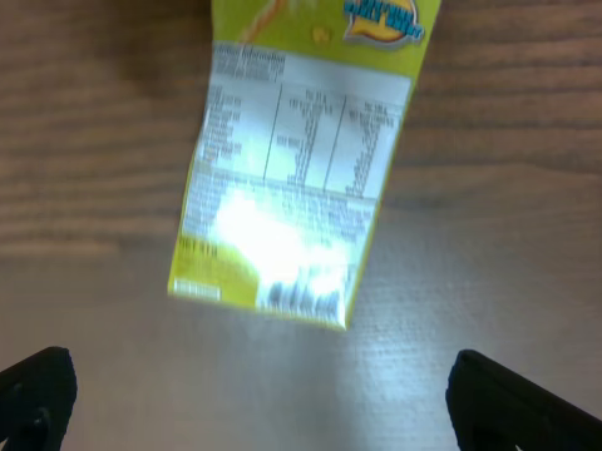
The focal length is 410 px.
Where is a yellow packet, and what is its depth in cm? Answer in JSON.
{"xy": [317, 58], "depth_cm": 13.6}
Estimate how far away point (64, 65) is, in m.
0.18
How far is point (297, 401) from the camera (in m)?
0.22
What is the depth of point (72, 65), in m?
0.18
